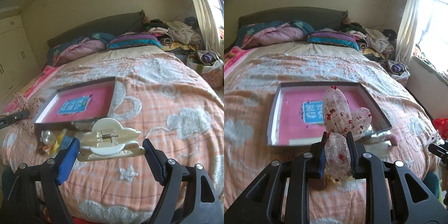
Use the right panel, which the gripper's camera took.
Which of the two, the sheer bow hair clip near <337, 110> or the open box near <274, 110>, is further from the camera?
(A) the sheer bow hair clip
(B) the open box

(B)

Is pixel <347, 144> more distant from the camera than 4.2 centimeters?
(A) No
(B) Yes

(B)

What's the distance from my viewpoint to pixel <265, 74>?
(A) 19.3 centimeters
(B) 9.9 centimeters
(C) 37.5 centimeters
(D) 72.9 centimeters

(C)

